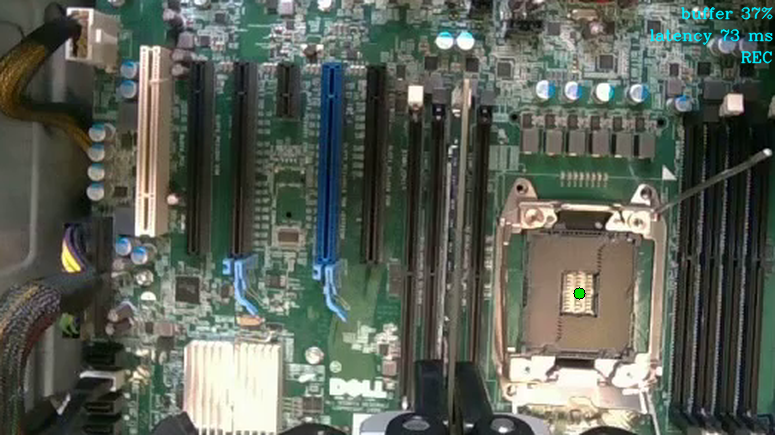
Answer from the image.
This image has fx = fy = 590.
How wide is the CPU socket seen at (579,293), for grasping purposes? 3.1 inches or so.
